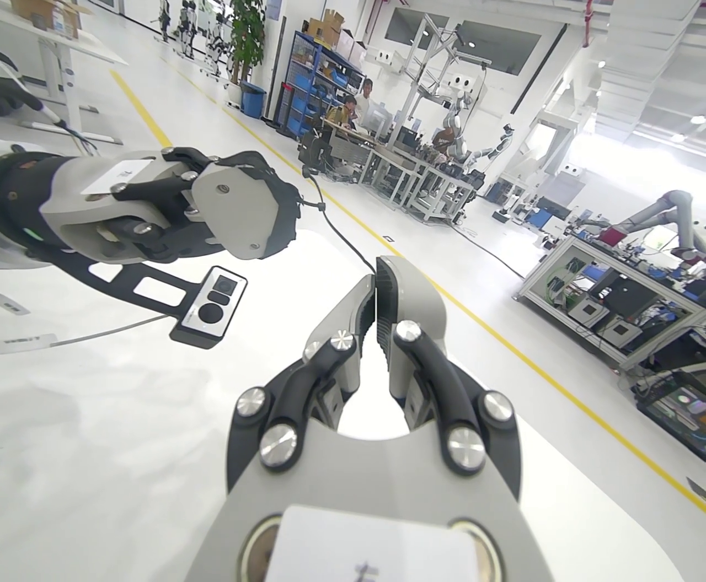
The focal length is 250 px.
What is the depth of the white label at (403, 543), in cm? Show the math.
Physical size ≈ 3.6 cm
Endpoints: (276, 543), (474, 543)
Apparent size = 474 - 276 = 198 px
Depth = focal length · physical size / apparent size = 250 · 3.6 / 198 = 4.5 cm
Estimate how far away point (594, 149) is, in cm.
511.1
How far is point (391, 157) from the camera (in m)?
3.91
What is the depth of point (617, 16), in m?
3.15
